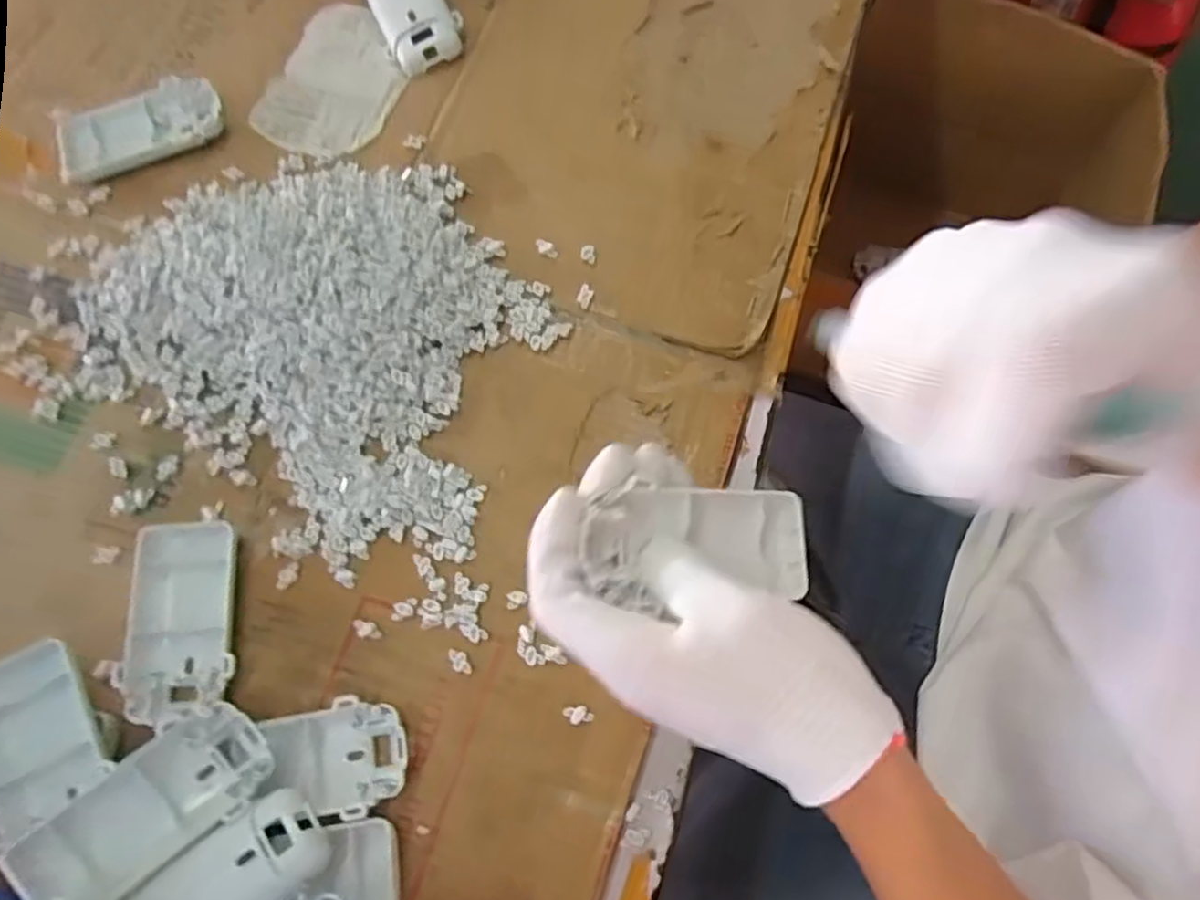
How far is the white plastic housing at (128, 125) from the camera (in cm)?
44.4
